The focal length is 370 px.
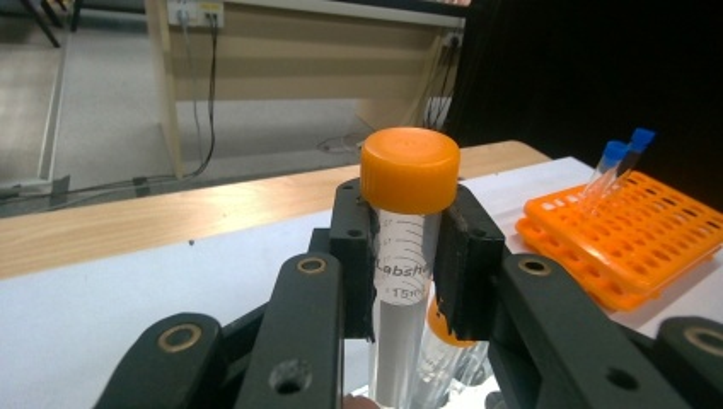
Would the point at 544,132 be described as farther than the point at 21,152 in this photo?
No

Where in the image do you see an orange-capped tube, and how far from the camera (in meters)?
(406,224), 0.090 meters

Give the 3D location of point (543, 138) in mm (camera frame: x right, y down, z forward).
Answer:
(653, -236, 1323)

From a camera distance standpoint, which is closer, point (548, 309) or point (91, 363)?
point (548, 309)

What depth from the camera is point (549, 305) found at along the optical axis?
0.062m

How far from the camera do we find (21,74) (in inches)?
83.54

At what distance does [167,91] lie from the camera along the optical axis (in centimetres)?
134.5

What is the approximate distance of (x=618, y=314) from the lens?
0.329 m

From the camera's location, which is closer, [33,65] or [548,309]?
[548,309]

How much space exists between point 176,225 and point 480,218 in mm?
330

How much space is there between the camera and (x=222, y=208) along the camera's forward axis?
379mm

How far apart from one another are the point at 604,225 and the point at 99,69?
116.26 inches

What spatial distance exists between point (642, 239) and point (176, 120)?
1507 mm

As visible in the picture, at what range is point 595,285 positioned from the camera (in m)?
0.324

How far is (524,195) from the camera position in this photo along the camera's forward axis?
480 mm

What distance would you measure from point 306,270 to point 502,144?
661 millimetres

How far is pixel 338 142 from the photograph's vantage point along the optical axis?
6.831 ft

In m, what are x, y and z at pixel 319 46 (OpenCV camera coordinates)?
(-0.171, -0.651, 1.523)
